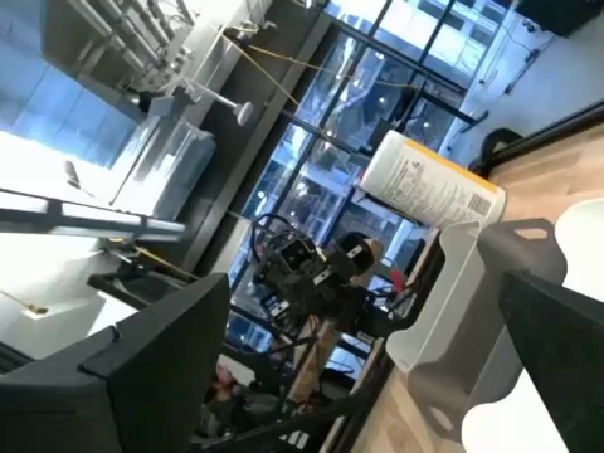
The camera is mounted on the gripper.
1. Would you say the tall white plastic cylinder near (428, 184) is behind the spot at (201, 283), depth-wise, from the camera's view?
Yes
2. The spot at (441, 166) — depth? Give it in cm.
61.9
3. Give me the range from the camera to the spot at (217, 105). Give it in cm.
441.5
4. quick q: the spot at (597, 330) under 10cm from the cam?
Yes
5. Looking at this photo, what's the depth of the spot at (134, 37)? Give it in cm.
303.5
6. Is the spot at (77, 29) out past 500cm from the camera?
No
